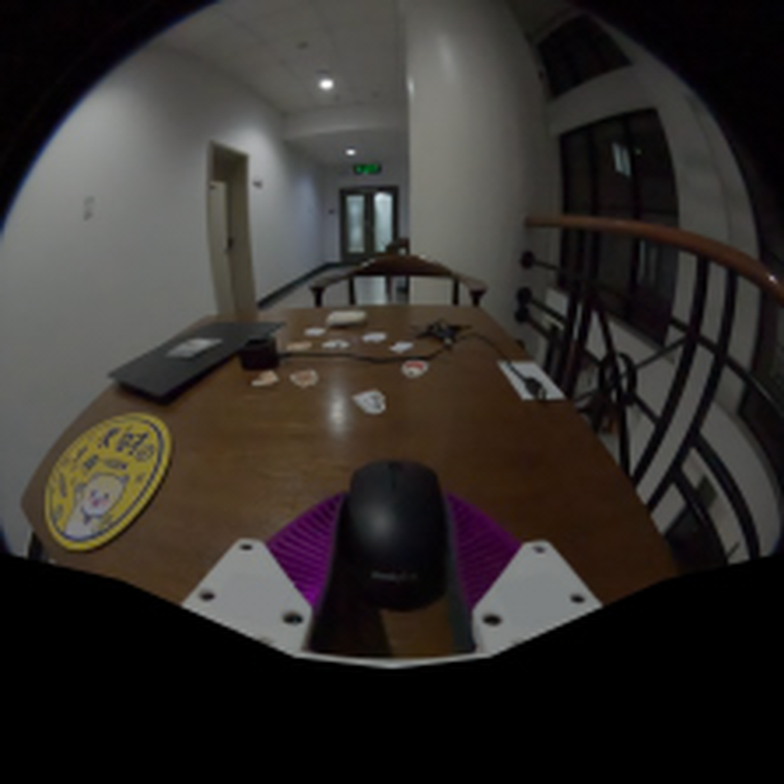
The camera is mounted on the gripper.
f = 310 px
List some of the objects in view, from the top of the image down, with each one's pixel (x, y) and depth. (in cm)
1. wooden chair: [386, 267], 125.8 cm
2. sticker: [190, 348], 45.3 cm
3. black power adapter: [257, 355], 39.2 cm
4. sticker: [411, 369], 39.6 cm
5. black laptop: [169, 369], 38.0 cm
6. white card: [526, 369], 39.6 cm
7. sticker: [306, 379], 37.1 cm
8. black cable: [533, 386], 33.9 cm
9. sticker: [372, 400], 32.9 cm
10. purple round mat: [302, 547], 9.9 cm

